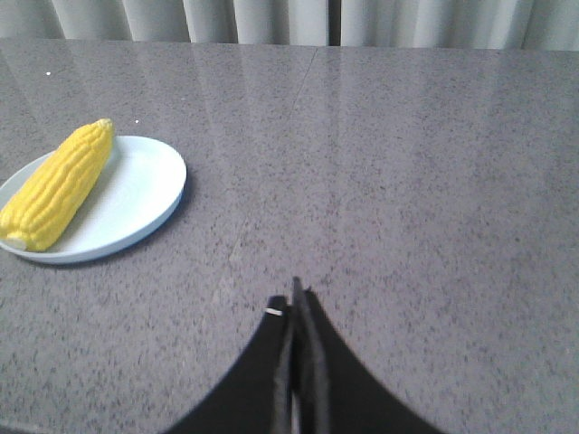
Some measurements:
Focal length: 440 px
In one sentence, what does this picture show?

It shows a yellow, corn-like object on a pale plate, resting on a speckled surface with a dark gripper part in the foreground.

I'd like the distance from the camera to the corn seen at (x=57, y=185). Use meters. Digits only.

0.400

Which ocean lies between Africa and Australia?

The Indian Ocean

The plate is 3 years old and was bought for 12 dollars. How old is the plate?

3 years old

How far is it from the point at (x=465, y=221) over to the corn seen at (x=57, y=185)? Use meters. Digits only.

0.364

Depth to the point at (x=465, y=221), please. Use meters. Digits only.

0.396

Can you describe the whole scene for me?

A pale plate sits on a speckled grey-brown surface at the left, with a yellow object that looks like an ear of corn lying on it. The rest of the surface is mostly bare, with white panels along the far edge. A dark gripper part reaches in from the bottom.

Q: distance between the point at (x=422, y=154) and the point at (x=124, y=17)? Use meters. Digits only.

0.618

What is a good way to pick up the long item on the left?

Grip it gently across its narrow middle and lift it straight up.

